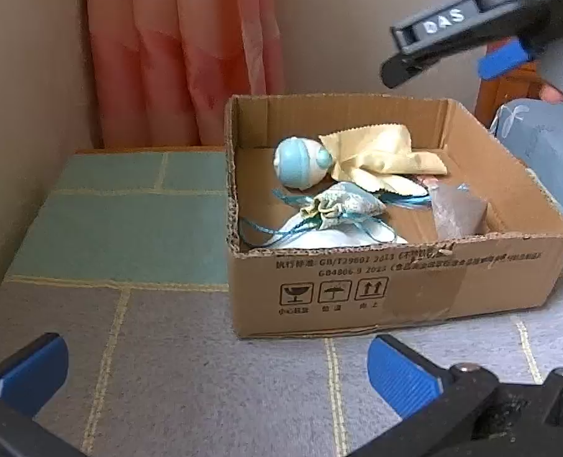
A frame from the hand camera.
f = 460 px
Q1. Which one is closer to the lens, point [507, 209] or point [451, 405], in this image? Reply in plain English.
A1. That's point [451, 405].

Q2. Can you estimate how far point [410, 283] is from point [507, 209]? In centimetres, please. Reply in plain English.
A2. About 16.5 cm apart.

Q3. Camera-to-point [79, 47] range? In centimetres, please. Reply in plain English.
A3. Depth: 62.4 cm.

